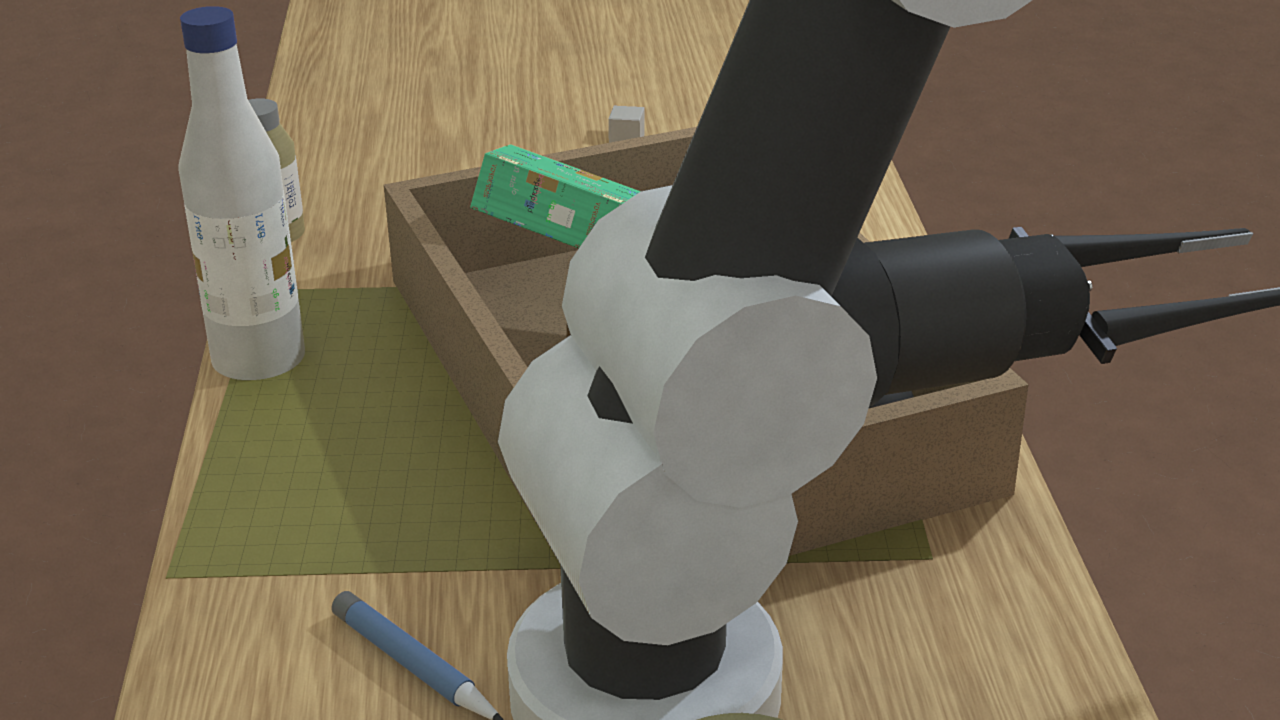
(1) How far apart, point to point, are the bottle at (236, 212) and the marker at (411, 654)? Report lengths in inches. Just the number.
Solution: 12.5
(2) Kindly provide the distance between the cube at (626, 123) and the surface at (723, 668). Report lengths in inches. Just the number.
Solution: 25.5
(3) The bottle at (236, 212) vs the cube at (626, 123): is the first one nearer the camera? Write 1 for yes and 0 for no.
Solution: 1
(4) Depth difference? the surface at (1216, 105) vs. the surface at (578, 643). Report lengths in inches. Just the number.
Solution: 93.5
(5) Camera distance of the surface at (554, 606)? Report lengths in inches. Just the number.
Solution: 33.6
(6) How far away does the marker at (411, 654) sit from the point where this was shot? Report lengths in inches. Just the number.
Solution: 33.7
